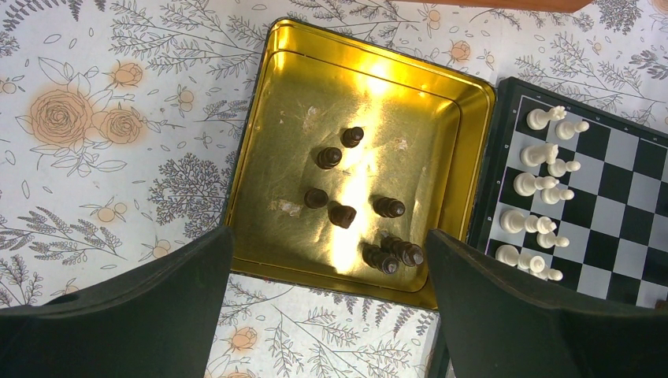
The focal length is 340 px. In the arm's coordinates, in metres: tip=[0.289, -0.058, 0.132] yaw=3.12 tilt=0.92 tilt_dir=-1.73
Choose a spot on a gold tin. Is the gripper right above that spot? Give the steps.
Gold tin: at (337, 83)
Where the gripper would land: (305, 222)
Offset right in the picture ≈ 0.025 m
Offset up in the picture ≈ 0.112 m
Picture right, in the arm's axes = (cos(yaw), sin(yaw)) = (cos(3.12), sin(3.12)) = (-1.000, 0.022)
Picture up, in the arm's axes = (-sin(yaw), cos(yaw)) = (-0.022, -1.000)
Move = offset right × picture right + offset up × picture up = 0.025 × (-1.000, 0.022) + 0.112 × (-0.022, -1.000) = (-0.027, -0.111) m
Goal = tip + move = (0.289, -0.058) + (-0.027, -0.111) = (0.262, -0.169) m
Distance to move = √((-0.027)² + (-0.111)²) = 0.114 m
Lined up (within 0.02 m)? 0.114 ≥ 0.02, so no
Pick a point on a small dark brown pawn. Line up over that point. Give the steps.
Small dark brown pawn: at (328, 159)
Where the gripper would land: (305, 222)
Offset right in the picture ≈ 0.015 m
Offset up in the picture ≈ 0.047 m
Picture right, in the arm's axes = (cos(yaw), sin(yaw)) = (cos(3.12), sin(3.12)) = (-1.000, 0.022)
Picture up, in the arm's axes = (-sin(yaw), cos(yaw)) = (-0.022, -1.000)
Move = offset right × picture right + offset up × picture up = 0.015 × (-1.000, 0.022) + 0.047 × (-0.022, -1.000) = (-0.016, -0.047) m
Goal = tip + move = (0.289, -0.058) + (-0.016, -0.047) = (0.273, -0.105) m
Distance to move = √((-0.016)² + (-0.047)²) = 0.050 m
Lined up before the move (within 0.02 m)? 0.050 ≥ 0.02, so no
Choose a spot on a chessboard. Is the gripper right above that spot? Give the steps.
Chessboard: at (610, 263)
Where the gripper would land: (305, 222)
Offset right in the picture ≈ 0.274 m
Offset up in the picture ≈ -0.040 m
Picture right, in the arm's axes = (cos(yaw), sin(yaw)) = (cos(3.12), sin(3.12)) = (-1.000, 0.022)
Picture up, in the arm's axes = (-sin(yaw), cos(yaw)) = (-0.022, -1.000)
Move = offset right × picture right + offset up × picture up = 0.274 × (-1.000, 0.022) + (-0.040) × (-0.022, -1.000) = (-0.273, 0.046) m
Goal = tip + move = (0.289, -0.058) + (-0.273, 0.046) = (0.016, -0.012) m
Distance to move = √((-0.273)² + 0.046²) = 0.277 m
Lined up (within 0.02 m)? 0.277 ≥ 0.02, so no
